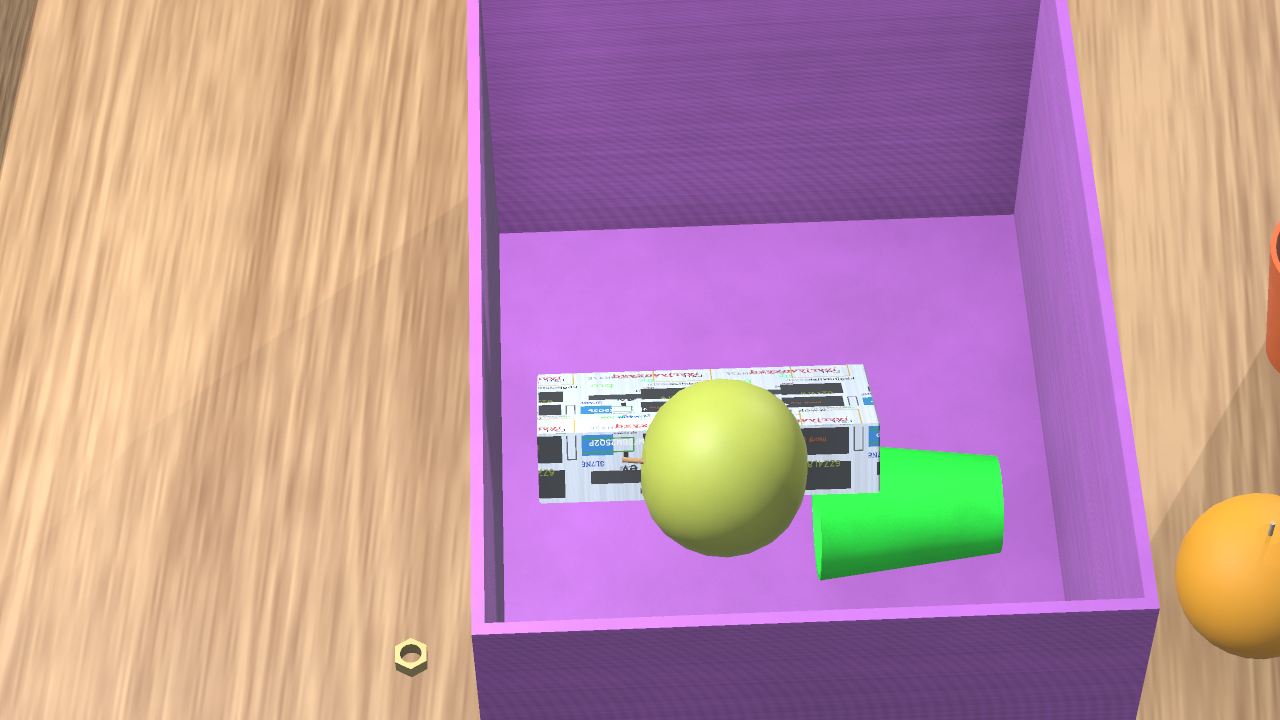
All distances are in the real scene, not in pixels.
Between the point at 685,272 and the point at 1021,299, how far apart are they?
0.609ft

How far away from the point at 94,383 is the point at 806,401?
410mm

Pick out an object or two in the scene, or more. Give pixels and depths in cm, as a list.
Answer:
- cup (912,514): 164.4 cm

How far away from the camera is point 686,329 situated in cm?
178.8

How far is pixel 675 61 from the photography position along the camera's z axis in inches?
67.61

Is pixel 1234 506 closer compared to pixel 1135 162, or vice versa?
pixel 1234 506

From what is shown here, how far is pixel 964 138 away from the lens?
177.7 cm

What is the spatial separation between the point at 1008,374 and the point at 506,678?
429mm

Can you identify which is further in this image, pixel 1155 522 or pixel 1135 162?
pixel 1135 162

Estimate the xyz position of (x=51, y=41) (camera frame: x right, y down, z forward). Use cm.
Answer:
(-34.6, -18.7, 192.3)

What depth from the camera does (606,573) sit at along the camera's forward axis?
5.563 ft

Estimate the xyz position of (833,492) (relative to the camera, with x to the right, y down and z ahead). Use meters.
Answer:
(0.095, 0.065, 1.602)

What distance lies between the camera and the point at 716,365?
5.817 feet

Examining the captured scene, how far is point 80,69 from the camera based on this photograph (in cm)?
190.9

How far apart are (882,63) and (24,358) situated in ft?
1.62

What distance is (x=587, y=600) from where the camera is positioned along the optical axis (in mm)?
1686

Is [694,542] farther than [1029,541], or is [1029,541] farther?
[1029,541]

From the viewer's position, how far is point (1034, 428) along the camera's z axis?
1746mm
